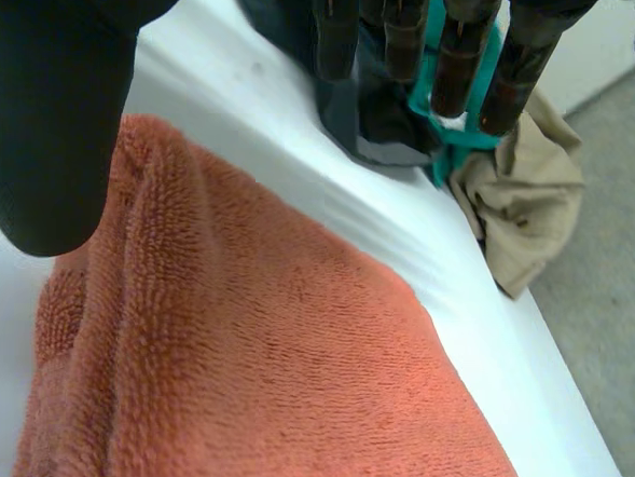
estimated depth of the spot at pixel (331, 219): 34.3 centimetres
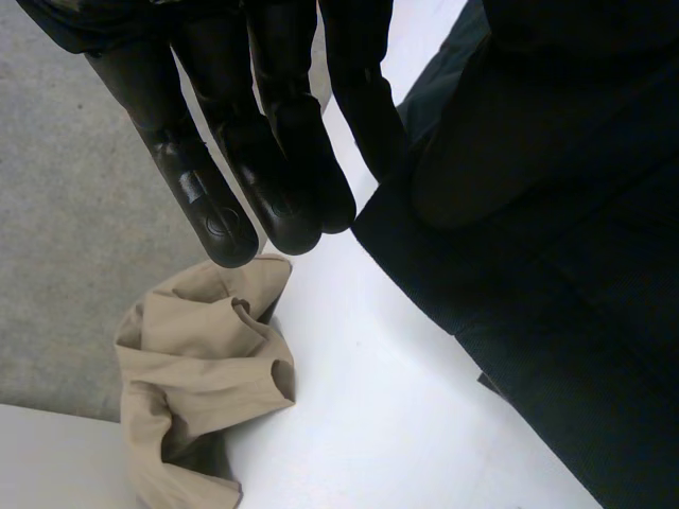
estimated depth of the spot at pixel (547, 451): 19.6 centimetres
